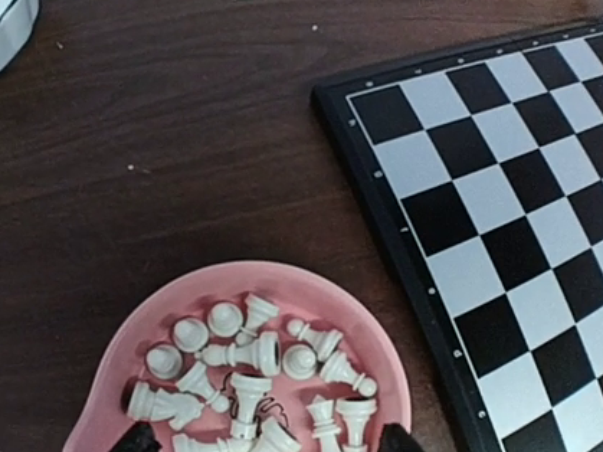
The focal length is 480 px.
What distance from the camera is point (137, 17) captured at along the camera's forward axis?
28.6 cm

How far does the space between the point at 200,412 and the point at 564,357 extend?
177 millimetres

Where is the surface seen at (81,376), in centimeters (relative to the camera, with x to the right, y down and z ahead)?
(-10.6, 7.5, 21.1)

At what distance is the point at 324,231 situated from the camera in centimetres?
24.6

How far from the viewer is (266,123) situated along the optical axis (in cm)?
26.4

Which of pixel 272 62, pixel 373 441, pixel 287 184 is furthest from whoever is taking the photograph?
pixel 272 62

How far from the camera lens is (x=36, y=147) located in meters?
0.250

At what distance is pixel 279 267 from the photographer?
0.198 m

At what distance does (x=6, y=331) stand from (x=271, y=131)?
180mm

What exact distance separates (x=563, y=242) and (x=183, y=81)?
23.4 cm

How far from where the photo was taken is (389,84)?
25.9 centimetres

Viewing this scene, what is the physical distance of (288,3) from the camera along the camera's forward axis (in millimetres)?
297

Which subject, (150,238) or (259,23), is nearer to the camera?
(150,238)

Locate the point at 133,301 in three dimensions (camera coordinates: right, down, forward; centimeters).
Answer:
(-8.2, 3.8, 22.6)

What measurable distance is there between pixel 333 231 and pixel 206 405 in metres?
0.106

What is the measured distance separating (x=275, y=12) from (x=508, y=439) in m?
0.282

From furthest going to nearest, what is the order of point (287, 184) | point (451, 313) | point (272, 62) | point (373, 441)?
point (272, 62) > point (287, 184) > point (451, 313) > point (373, 441)

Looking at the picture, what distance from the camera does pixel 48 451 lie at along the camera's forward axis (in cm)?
19.7

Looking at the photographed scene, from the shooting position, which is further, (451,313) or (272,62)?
(272,62)

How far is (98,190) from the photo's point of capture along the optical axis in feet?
0.800

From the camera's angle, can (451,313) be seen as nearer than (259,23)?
Yes

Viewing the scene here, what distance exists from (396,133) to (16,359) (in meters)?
0.230

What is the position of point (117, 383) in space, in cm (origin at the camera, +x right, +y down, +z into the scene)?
(-7.6, 6.7, 18.6)
